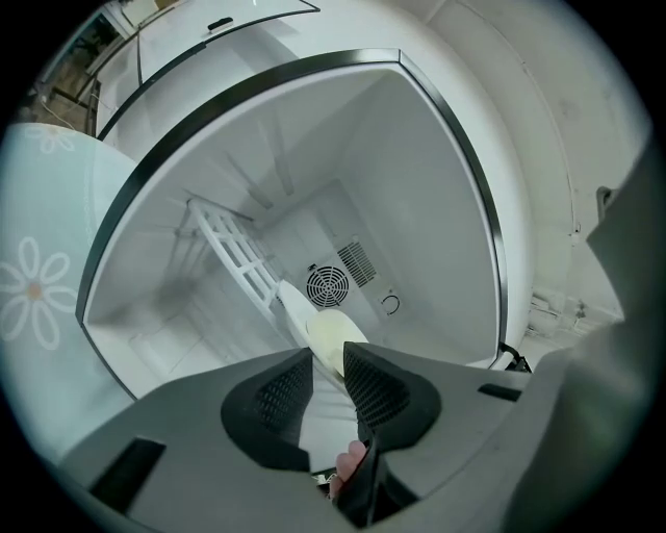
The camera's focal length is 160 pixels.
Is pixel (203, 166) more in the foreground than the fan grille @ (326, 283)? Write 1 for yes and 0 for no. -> 1
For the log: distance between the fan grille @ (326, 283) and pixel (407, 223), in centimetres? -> Around 16.8 centimeters, point to point.
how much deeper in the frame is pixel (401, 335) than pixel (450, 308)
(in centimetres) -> My estimate is 9.7 centimeters.
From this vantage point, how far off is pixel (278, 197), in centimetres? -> That's 21.3 centimeters.
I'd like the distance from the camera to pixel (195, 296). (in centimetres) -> Around 24.7 centimeters.
